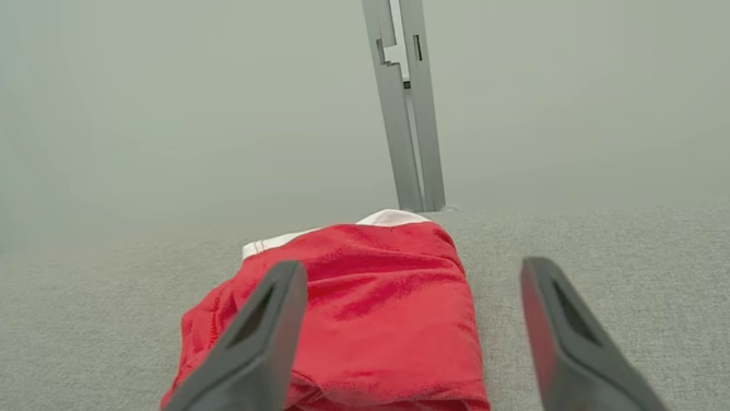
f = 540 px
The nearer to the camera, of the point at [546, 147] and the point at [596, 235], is the point at [596, 235].
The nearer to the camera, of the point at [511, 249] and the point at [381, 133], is the point at [511, 249].
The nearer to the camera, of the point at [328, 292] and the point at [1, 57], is the point at [328, 292].
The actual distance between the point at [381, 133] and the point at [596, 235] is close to 46.5 cm.
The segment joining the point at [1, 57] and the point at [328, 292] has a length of 93.4 cm.
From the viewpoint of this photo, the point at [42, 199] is 108.1 cm away.
